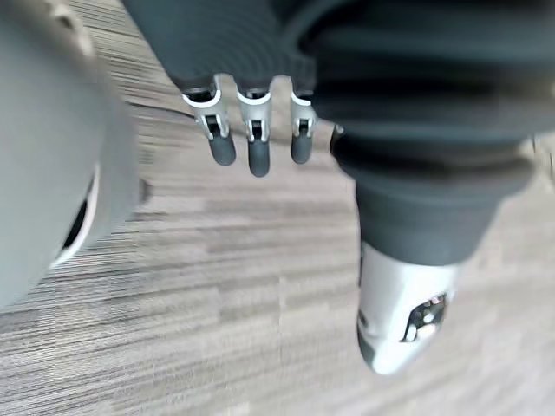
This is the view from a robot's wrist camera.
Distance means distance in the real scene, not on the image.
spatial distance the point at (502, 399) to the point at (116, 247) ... 1686 mm
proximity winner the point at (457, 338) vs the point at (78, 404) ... the point at (78, 404)
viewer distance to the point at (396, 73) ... 88 mm
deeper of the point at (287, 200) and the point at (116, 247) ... the point at (287, 200)
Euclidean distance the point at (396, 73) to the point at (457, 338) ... 1269 mm
